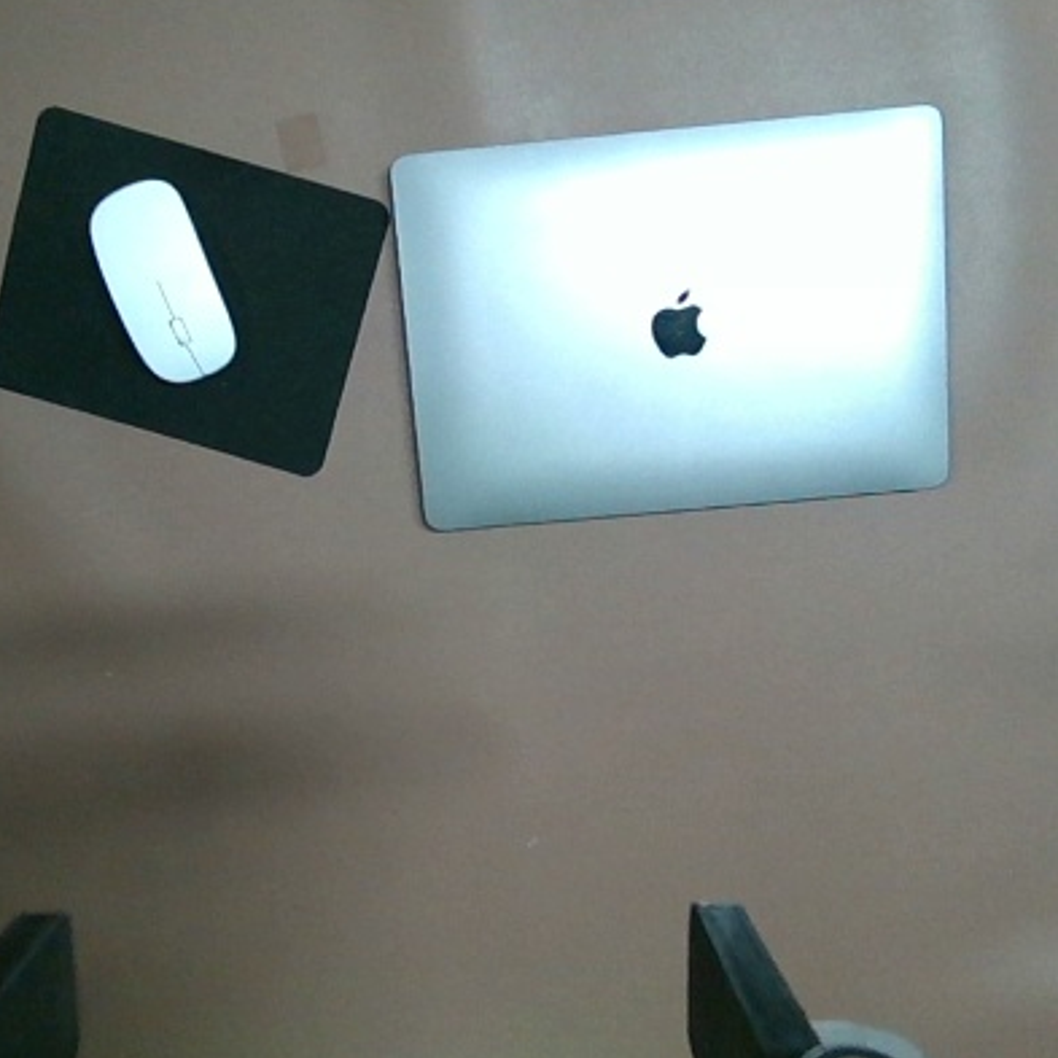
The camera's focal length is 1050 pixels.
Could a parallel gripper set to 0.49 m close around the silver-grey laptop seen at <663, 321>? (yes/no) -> yes
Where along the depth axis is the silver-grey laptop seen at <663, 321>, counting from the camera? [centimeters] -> Around 59 cm.
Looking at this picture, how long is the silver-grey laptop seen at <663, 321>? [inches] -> 12 in, roughly.
